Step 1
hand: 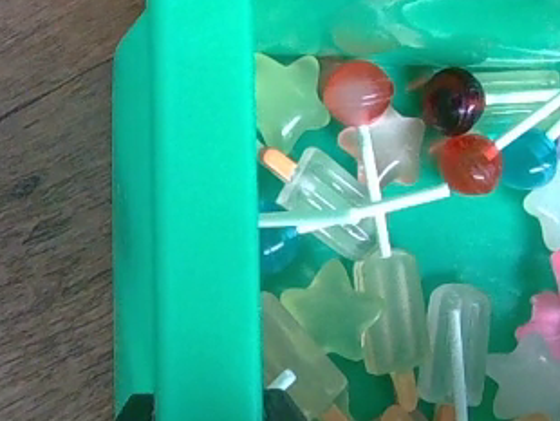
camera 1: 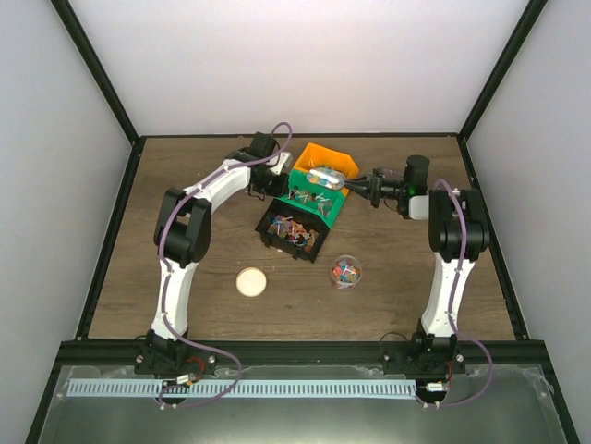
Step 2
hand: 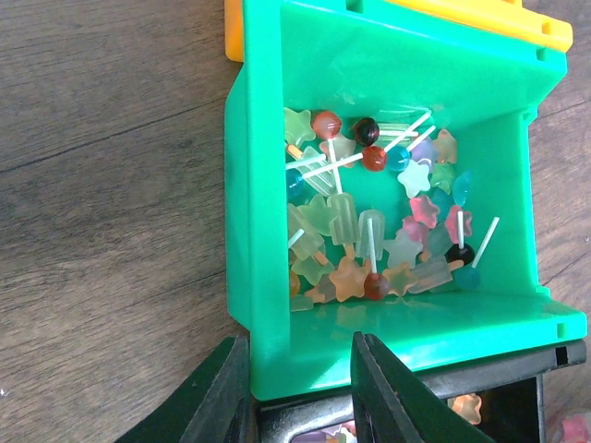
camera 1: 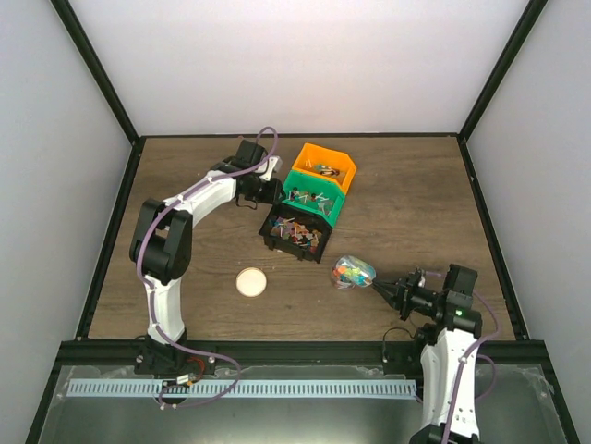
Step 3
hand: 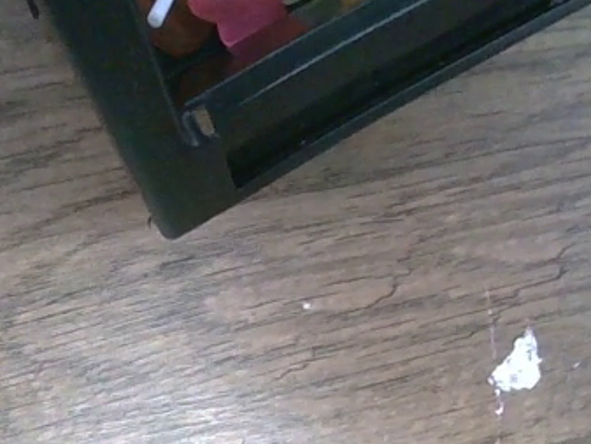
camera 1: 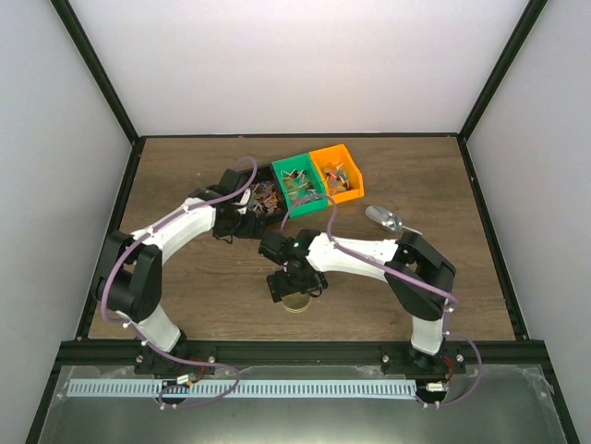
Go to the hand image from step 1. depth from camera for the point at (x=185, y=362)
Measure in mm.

73 millimetres

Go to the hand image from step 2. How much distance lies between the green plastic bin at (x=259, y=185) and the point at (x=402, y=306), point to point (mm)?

105 millimetres

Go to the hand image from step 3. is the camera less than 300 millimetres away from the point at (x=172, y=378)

yes

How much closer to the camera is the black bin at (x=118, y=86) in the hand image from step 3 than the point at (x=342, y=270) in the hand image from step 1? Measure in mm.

65 millimetres

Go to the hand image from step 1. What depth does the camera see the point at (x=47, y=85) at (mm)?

136 millimetres

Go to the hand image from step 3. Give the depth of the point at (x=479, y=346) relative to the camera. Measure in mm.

178 millimetres

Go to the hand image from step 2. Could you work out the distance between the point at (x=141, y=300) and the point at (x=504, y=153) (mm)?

201 millimetres

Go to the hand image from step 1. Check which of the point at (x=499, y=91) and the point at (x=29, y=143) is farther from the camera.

the point at (x=499, y=91)

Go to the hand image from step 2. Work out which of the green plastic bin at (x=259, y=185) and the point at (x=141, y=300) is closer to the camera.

the green plastic bin at (x=259, y=185)

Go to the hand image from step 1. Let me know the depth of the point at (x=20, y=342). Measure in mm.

135 millimetres

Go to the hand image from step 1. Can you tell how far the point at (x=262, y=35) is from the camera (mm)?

130 millimetres

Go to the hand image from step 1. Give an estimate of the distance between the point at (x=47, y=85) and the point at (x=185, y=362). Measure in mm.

83 millimetres

